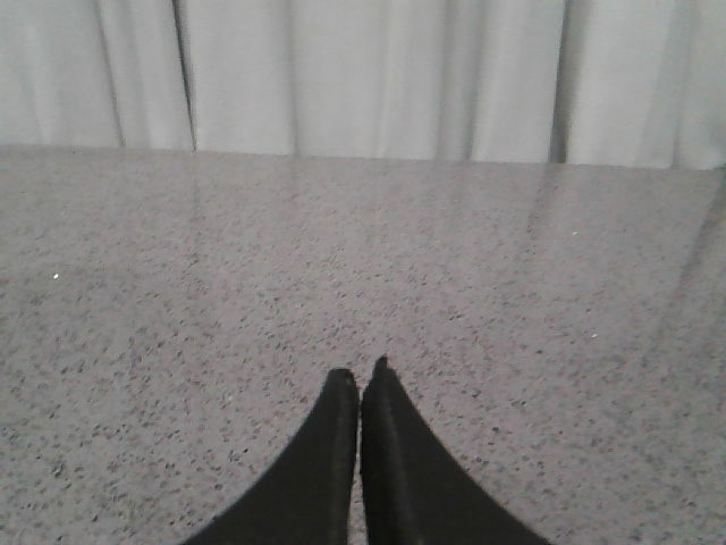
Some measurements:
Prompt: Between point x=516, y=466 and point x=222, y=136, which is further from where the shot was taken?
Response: Point x=222, y=136.

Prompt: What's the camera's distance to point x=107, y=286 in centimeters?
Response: 33.8 cm.

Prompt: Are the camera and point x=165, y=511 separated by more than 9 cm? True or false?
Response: True.

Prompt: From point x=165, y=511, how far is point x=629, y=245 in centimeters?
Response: 39.0 cm.

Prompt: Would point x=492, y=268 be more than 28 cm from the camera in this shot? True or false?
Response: True.

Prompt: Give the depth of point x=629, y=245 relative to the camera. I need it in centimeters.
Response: 45.2 cm.

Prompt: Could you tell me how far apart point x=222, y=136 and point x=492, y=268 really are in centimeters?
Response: 32.4 cm.

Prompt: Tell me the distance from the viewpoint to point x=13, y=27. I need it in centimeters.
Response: 50.7 cm.

